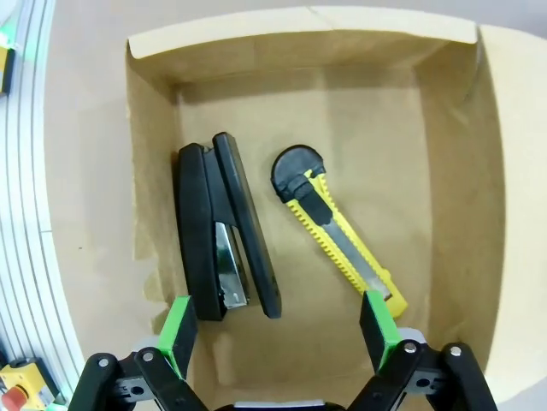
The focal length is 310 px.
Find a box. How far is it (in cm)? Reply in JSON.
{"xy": [399, 94], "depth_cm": 20.5}
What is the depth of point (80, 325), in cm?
22.1
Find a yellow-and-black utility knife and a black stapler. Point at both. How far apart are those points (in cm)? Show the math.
Yellow-and-black utility knife: at (299, 180), depth ≈ 19.9 cm
Black stapler: at (214, 200), depth ≈ 18.6 cm
Gap in the image plane ≈ 5.5 cm
Depth gap = 19.9 - 18.6 = 1.3 cm
Distance = √(gap in the image plane² + depth gap²) = √(5.5² + 1.3²) = 5.7 cm
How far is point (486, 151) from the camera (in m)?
0.142
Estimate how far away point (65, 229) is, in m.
0.212
